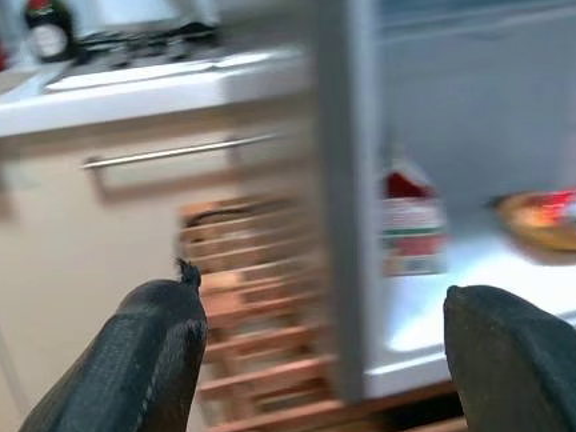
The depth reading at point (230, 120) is 709 mm.
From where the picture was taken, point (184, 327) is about 80 mm away.
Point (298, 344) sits 444 mm from the camera.
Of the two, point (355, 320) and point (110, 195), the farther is point (110, 195).
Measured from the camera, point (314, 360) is 406 mm away.
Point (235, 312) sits 481 mm from the camera.
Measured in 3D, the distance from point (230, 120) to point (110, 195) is 186 mm.
